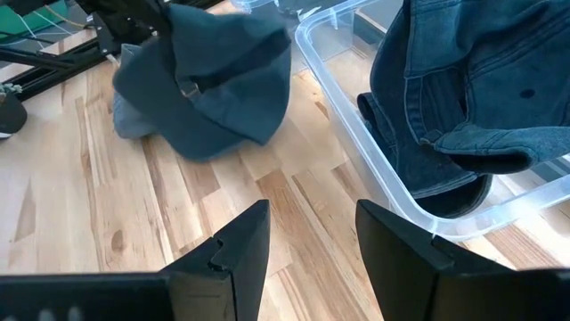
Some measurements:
The sideways direction that takes the gripper toward the grey cloth seen at 134,126 is left.
For the hat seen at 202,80 to line up with the gripper, a person would need to move it in this view to the right.
